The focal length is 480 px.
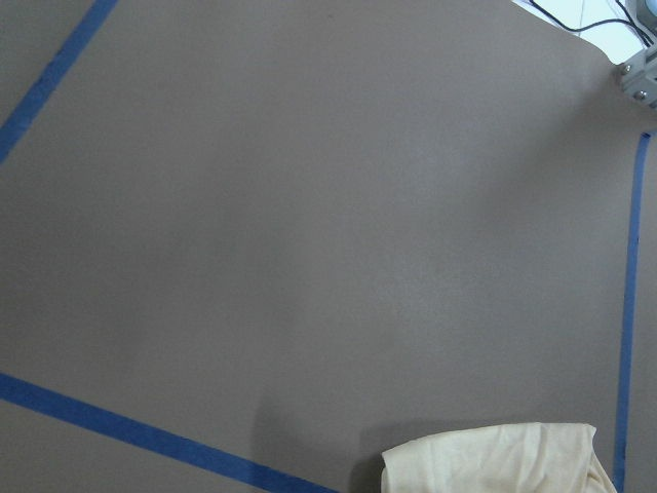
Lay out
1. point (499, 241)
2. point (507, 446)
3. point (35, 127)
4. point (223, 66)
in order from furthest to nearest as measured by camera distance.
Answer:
1. point (499, 241)
2. point (223, 66)
3. point (507, 446)
4. point (35, 127)

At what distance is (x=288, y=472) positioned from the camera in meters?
0.234

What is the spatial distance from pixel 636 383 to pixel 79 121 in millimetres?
381

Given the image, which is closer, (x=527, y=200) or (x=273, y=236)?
(x=273, y=236)

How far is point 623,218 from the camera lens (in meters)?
0.368

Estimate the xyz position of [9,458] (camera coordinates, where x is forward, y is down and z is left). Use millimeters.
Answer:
(198, 88, 134)

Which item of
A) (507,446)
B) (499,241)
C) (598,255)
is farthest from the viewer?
(598,255)

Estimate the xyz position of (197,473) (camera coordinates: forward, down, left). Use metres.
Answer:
(0.221, 0.104, 0.061)

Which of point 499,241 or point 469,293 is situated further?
point 499,241

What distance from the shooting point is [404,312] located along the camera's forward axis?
28.0 centimetres

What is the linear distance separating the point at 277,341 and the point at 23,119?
0.171 metres

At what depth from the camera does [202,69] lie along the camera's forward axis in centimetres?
28.2

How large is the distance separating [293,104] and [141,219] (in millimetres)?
117

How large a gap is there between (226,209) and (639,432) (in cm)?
30.0

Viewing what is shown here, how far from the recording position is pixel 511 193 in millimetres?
337

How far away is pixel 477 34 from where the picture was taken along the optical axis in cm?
37.1

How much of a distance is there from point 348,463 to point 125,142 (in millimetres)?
204

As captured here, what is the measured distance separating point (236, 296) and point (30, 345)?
95mm

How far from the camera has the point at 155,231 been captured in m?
0.246

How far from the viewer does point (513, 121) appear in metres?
0.357

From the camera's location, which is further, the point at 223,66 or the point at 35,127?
the point at 223,66

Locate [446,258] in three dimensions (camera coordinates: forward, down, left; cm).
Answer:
(30.1, 0.6, -7.4)

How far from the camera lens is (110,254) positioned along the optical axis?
0.235 m
